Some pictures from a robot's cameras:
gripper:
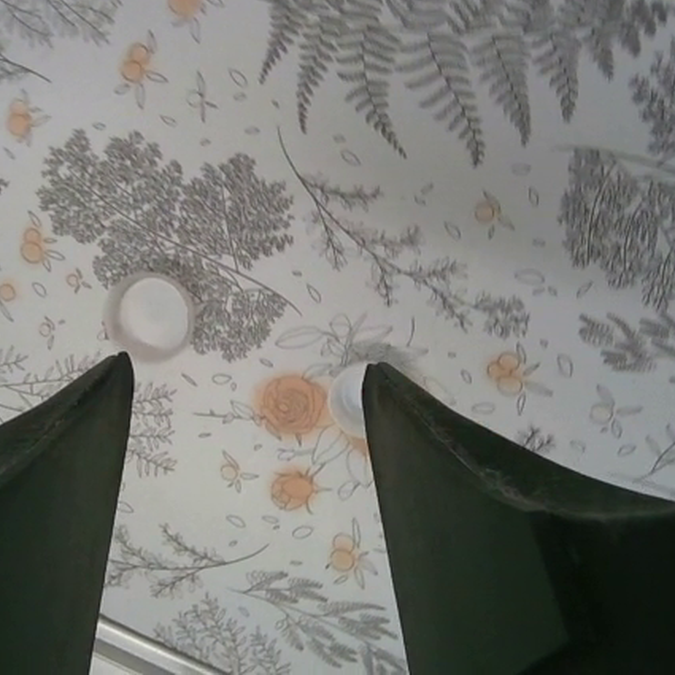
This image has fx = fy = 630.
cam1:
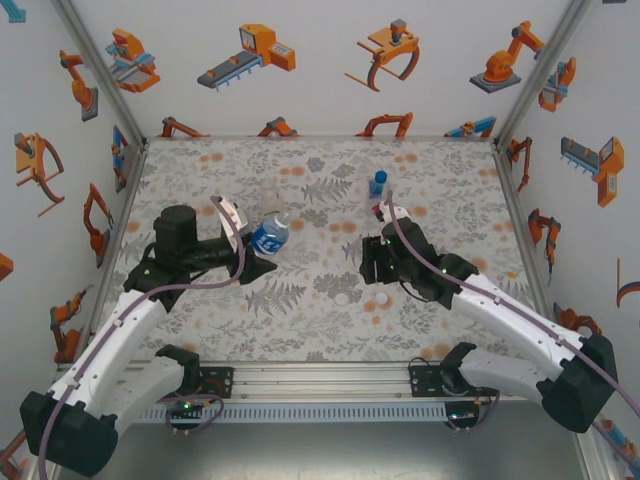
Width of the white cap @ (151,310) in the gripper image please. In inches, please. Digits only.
1.7
